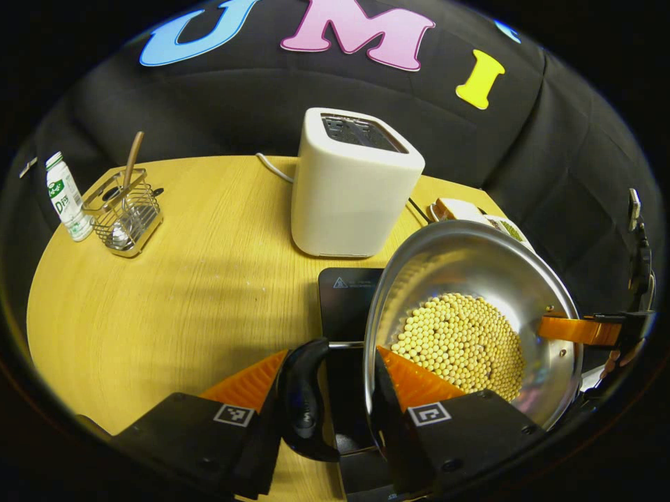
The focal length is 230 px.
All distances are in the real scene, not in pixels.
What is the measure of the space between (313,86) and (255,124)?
193 mm

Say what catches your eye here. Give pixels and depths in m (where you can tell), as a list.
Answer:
- dark induction cooktop (348, 307)
- toaster (356, 185): 0.210 m
- pot (479, 279): 0.218 m
- wooden table (164, 314): 0.197 m

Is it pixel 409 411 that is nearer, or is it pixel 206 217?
pixel 409 411

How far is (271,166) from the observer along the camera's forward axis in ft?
1.43

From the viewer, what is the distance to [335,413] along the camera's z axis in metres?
0.13

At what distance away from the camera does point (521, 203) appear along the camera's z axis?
0.71m

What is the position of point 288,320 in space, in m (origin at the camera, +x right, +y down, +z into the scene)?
(-0.051, 0.087, 0.236)

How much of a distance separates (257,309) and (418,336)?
0.563ft

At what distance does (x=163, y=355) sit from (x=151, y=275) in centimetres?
12.3

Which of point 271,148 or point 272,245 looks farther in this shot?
point 271,148

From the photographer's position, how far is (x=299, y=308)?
0.816 ft

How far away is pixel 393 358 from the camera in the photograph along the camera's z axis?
0.385 ft

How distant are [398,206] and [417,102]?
53.6cm

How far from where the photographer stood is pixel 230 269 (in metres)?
0.26

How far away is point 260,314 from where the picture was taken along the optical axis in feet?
0.76

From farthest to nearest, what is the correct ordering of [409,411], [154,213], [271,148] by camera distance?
1. [271,148]
2. [154,213]
3. [409,411]

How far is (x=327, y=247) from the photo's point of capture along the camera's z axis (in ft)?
0.93

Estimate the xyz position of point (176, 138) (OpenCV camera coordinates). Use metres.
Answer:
(-0.440, -0.360, 0.432)
